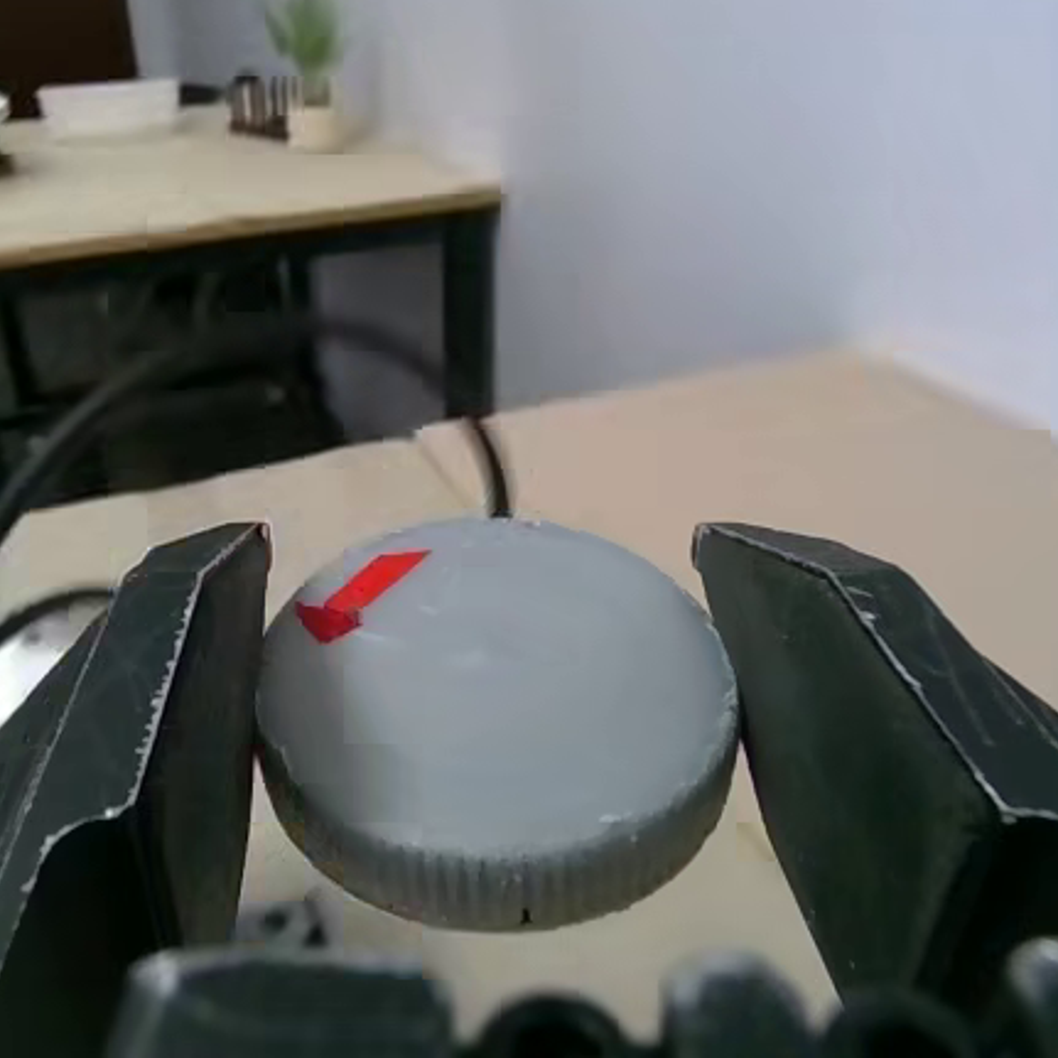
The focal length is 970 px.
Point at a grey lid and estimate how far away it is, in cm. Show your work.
Location: (492, 715)
Endpoints: (258, 725), (737, 725)
Span in the image = 737 − 258 = 479 px
True span ≈ 4.3 cm
Distance from the camera = focal length × true span ÷ span in the image = 970 × 4.3 ÷ 479 = 8.7 cm
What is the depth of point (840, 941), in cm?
7.5
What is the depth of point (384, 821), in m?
0.08
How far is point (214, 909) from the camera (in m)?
0.07
